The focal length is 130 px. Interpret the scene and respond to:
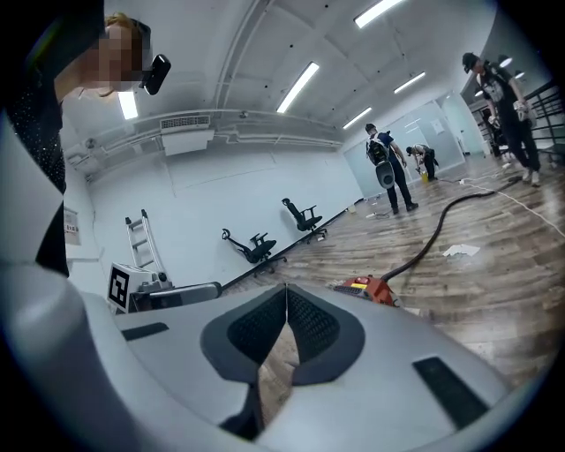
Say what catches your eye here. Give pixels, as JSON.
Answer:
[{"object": "vacuum cleaner", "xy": [371, 289]}]

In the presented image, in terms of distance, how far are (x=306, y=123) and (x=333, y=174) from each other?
2277mm

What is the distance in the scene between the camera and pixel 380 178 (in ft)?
6.474

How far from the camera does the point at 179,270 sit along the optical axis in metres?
2.048

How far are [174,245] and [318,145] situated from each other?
18.059 ft

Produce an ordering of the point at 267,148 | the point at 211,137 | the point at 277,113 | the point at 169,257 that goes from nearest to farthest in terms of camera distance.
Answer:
the point at 169,257 → the point at 211,137 → the point at 277,113 → the point at 267,148

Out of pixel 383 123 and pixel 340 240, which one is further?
pixel 383 123

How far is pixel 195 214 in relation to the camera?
7.968ft

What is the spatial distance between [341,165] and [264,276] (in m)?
5.910

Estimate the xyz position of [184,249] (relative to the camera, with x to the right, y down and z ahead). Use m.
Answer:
(-1.898, 0.497, 2.191)

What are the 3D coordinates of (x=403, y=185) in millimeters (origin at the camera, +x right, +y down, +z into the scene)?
(2213, -697, 1939)

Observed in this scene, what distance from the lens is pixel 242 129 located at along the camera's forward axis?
3059 mm

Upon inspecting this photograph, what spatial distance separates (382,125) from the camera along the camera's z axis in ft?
12.610

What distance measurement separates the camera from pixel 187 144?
2.160 meters

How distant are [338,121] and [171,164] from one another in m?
6.268

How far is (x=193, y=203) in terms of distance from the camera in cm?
244.5

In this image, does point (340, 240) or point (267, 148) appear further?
point (267, 148)

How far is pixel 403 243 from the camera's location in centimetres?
119.7
